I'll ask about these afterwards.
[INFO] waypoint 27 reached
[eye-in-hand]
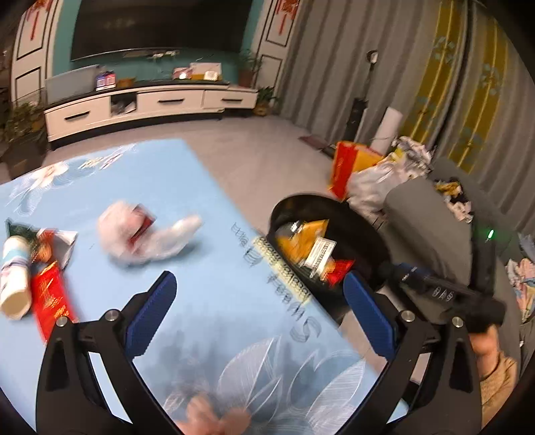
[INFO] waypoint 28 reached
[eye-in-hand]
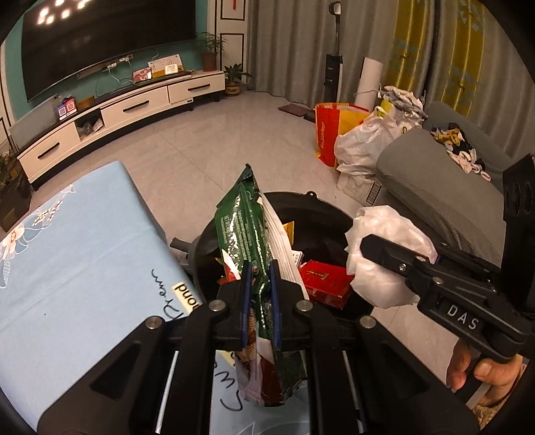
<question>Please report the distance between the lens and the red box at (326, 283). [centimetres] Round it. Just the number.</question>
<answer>25</answer>
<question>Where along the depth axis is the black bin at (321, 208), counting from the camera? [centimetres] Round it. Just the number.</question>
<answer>30</answer>
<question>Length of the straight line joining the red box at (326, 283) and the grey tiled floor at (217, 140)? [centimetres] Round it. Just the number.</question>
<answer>124</answer>
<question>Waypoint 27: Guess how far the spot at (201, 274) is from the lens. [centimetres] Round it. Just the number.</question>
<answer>22</answer>
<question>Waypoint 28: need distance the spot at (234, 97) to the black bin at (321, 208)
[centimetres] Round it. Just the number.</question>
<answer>217</answer>
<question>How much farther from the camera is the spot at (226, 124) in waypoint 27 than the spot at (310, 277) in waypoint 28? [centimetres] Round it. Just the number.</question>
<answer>155</answer>
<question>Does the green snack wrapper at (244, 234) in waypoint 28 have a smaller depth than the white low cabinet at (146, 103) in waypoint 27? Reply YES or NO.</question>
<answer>YES</answer>
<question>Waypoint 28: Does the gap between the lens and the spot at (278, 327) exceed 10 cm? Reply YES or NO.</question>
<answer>NO</answer>
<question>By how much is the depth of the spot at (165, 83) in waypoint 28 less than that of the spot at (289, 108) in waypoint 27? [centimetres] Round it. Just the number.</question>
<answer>103</answer>
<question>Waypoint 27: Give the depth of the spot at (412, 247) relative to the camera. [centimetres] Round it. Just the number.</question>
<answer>58</answer>
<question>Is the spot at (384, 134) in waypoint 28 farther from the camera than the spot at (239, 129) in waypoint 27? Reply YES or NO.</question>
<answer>NO</answer>
